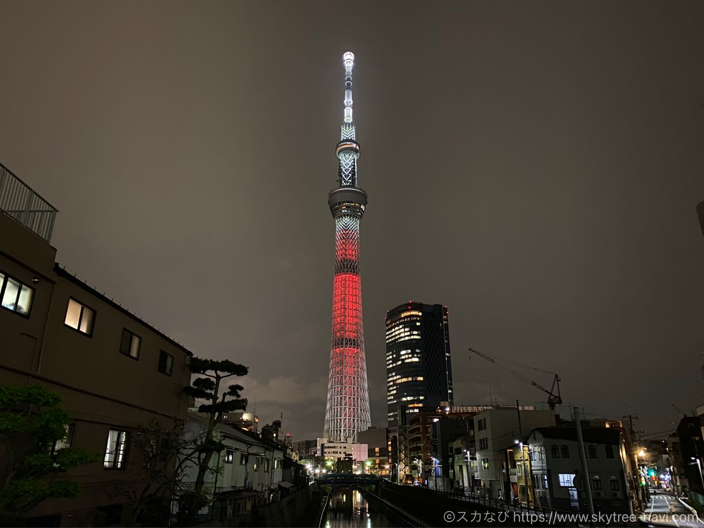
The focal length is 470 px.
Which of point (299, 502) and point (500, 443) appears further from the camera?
point (500, 443)

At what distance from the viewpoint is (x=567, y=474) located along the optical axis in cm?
3609

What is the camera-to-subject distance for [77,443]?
12680 millimetres

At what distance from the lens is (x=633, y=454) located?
5009 centimetres

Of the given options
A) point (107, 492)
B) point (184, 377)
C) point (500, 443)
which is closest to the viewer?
point (107, 492)

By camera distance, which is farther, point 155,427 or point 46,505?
point 155,427

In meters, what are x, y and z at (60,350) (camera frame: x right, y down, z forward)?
(-7.50, 2.21, 12.20)

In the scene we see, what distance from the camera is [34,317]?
1140 centimetres

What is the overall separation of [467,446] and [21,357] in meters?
52.8

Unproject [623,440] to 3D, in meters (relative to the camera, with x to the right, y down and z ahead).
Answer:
(24.47, 15.88, 42.69)

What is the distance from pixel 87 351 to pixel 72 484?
544 centimetres

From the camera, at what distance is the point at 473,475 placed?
5228 centimetres

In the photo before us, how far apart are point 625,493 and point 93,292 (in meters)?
37.6

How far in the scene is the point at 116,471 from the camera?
1447cm

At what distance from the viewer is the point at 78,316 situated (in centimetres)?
1323

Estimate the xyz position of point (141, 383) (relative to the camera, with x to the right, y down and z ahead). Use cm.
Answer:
(-732, 413, 1648)

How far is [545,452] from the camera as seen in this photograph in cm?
3662

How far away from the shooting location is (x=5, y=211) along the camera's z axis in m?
11.0

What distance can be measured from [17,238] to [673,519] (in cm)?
3385

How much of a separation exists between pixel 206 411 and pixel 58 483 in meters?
14.6

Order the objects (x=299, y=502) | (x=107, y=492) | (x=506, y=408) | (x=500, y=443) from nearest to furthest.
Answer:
(x=107, y=492)
(x=299, y=502)
(x=500, y=443)
(x=506, y=408)

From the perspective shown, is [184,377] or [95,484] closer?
[95,484]

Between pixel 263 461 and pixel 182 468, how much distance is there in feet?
45.4
